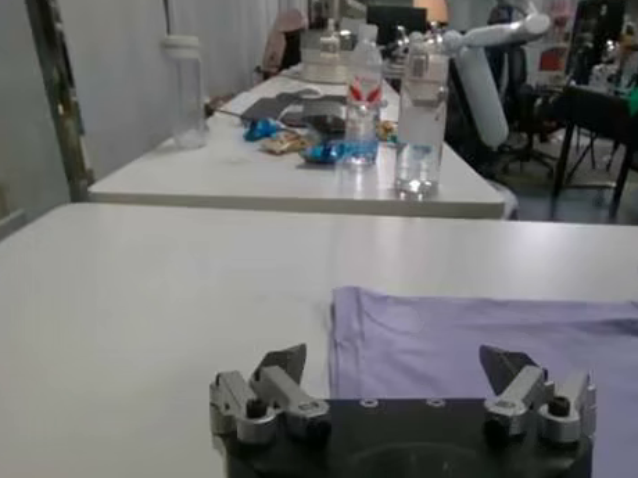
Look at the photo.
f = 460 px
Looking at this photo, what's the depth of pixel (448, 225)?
Somewhere near 55.4cm.
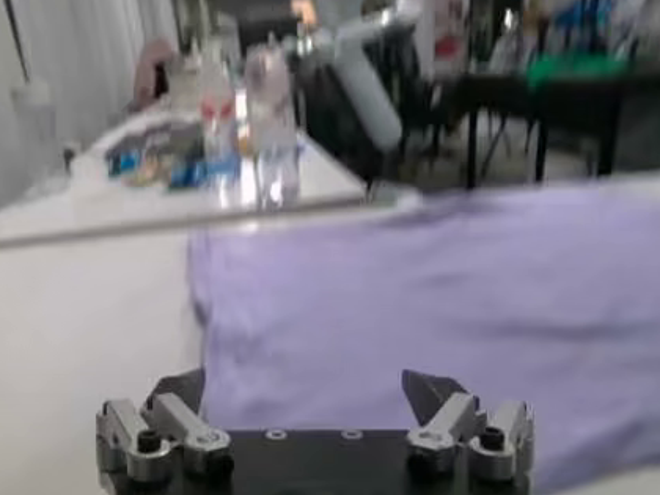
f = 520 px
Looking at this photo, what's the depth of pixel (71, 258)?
Somewhere near 56.6cm.
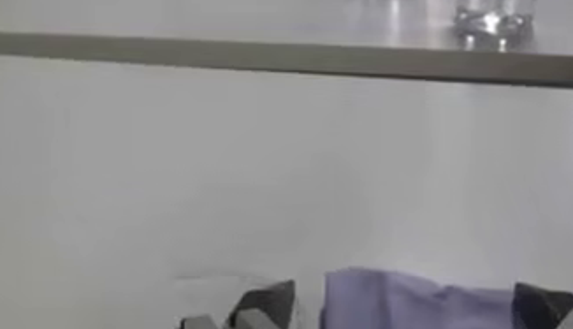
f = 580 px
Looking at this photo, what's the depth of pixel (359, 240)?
Somewhere near 25.6cm.
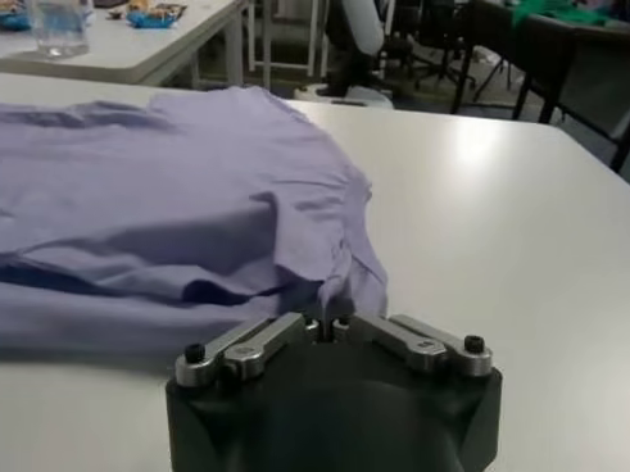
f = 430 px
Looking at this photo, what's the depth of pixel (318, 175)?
Somewhere near 37.1cm.
